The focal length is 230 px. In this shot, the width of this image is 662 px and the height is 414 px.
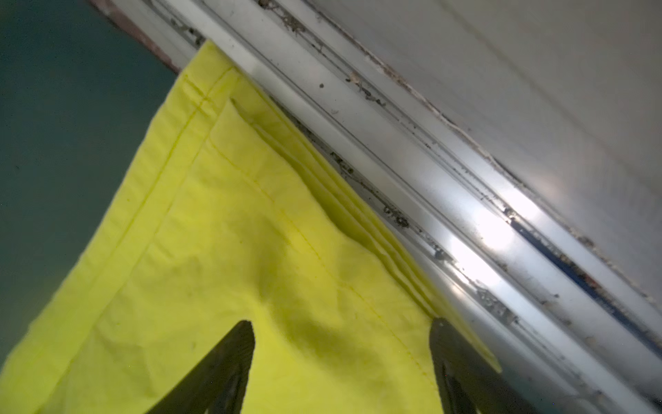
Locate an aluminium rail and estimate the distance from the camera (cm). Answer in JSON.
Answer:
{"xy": [430, 179], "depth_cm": 11.6}

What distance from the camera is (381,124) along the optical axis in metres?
0.116

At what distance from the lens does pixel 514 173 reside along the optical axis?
0.109 m

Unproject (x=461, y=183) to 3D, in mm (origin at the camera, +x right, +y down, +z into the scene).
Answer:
(63, -10, 114)

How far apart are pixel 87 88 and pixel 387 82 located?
158 millimetres

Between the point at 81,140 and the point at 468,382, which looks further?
the point at 81,140

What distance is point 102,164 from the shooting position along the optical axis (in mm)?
125

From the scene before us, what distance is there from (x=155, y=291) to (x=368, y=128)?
0.138 m

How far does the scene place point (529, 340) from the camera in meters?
0.116

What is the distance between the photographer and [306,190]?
0.108m

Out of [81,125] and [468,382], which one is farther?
[81,125]

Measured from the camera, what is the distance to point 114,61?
0.120 metres

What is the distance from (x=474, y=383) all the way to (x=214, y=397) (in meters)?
0.083

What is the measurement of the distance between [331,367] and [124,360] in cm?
12.2

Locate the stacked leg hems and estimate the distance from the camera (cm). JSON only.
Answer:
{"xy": [214, 251], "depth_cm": 11.8}

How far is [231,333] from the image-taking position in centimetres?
8.3

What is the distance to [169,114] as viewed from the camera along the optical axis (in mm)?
109

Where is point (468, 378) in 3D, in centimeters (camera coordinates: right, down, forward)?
(4.1, 5.1, 7.2)
